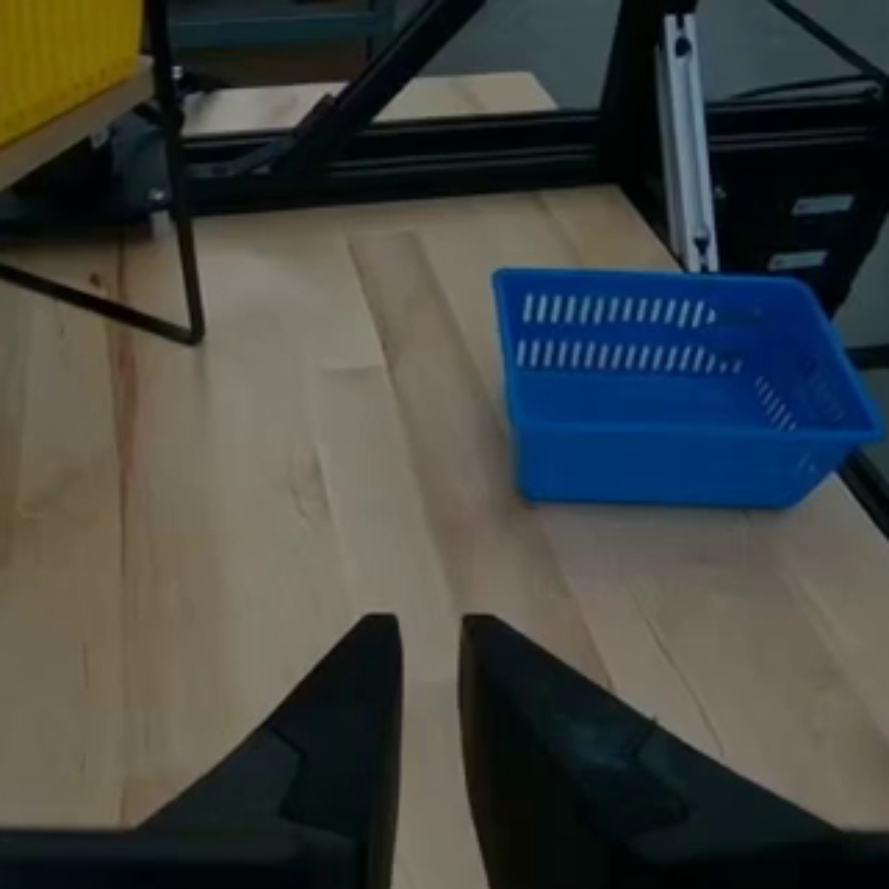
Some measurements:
Operator: Is the breadth of the blue basket at column 690, row 402 smaller than 0.4 meters?
(a) Yes
(b) No
Robot: a
Operator: Next: the blue basket at column 690, row 402 or the yellow basket at column 26, row 56, which is closer to the camera?
(a) the blue basket
(b) the yellow basket
Robot: b
Operator: Length of the straight line joining the yellow basket at column 26, row 56 and the blue basket at column 690, row 402?
(a) 0.678 meters
(b) 0.166 meters
(c) 0.335 meters
(d) 1.370 meters
Robot: c
